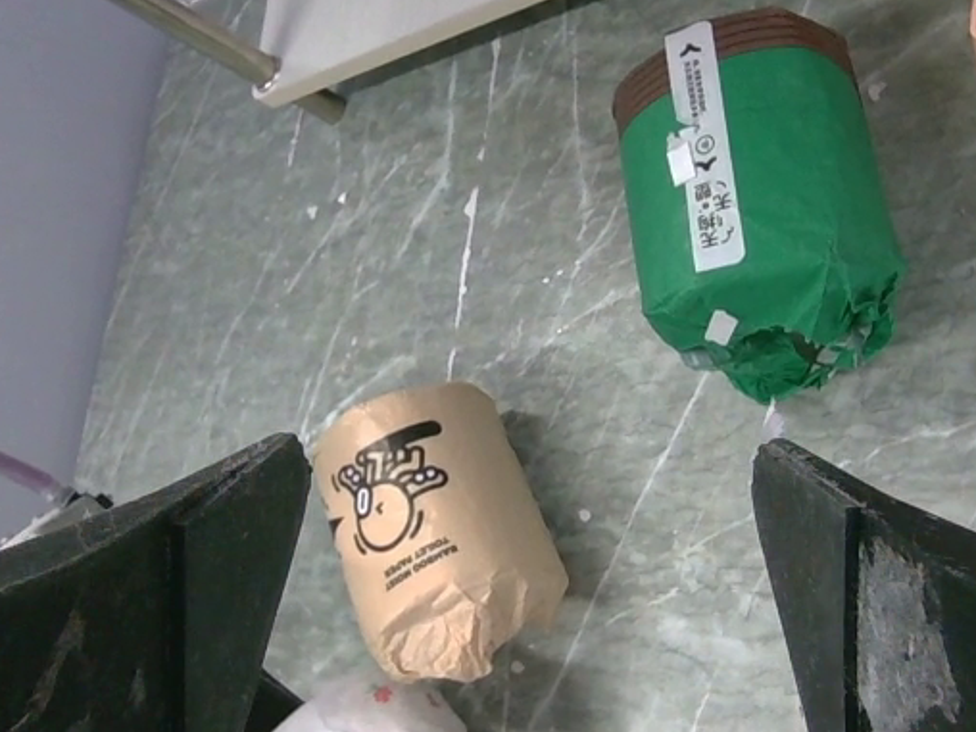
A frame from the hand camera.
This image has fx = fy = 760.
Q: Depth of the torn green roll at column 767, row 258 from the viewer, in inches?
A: 10.9 in or so.
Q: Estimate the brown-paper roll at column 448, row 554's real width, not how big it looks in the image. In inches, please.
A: 4.0 in
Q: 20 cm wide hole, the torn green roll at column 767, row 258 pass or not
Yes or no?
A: Yes
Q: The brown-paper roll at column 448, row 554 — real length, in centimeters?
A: Somewhere around 14.4 cm.
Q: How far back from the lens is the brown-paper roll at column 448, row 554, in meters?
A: Roughly 0.352 m.
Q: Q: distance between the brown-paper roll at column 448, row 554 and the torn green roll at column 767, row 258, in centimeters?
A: That's roughly 19.6 cm.
